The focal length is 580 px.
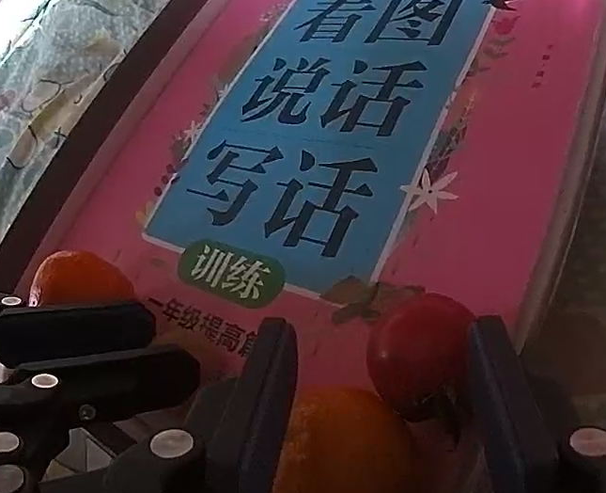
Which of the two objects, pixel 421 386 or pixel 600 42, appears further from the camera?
pixel 600 42

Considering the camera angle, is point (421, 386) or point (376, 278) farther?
point (376, 278)

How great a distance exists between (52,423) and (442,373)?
92 mm

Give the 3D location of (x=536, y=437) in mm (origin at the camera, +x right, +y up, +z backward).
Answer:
(33, -29, -77)

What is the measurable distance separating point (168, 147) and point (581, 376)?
20.4 centimetres

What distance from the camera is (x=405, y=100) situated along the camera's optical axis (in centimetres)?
21.2

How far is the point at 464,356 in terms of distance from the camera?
5.18 inches

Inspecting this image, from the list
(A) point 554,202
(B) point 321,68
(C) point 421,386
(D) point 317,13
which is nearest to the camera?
(C) point 421,386

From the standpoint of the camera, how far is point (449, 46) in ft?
0.714

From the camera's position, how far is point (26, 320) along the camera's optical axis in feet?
0.531

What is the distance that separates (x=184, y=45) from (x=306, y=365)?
0.202m

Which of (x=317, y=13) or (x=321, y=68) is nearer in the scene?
(x=321, y=68)

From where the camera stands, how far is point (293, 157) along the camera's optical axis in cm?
22.5

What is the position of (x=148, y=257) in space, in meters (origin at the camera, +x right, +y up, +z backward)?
(-0.064, -0.005, -0.236)

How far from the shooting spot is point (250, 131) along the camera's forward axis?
244 mm

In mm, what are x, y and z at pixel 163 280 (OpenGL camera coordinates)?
(-56, -14, -225)

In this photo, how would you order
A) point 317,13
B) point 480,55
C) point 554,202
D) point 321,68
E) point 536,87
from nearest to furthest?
point 554,202 → point 536,87 → point 480,55 → point 321,68 → point 317,13

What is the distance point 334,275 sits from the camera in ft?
0.621

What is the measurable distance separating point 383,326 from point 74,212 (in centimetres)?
18.5

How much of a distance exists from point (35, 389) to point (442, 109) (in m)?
0.162

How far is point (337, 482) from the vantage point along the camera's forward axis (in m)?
0.121

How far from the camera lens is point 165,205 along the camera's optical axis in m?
0.247

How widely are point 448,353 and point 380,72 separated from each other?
135mm
